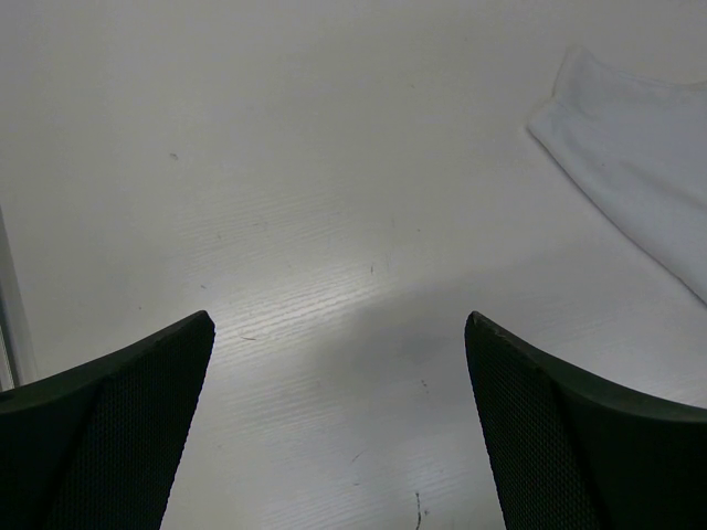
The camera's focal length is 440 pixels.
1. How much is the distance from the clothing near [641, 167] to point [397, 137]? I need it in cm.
roughly 20.9 centimetres
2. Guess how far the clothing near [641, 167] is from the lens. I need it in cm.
It's roughly 36.5 centimetres from the lens.
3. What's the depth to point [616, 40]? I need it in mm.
Point [616, 40] sits about 378 millimetres away.
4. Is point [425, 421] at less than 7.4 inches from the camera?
No
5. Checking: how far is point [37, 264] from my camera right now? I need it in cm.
Around 36.1 centimetres.
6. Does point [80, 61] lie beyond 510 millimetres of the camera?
No
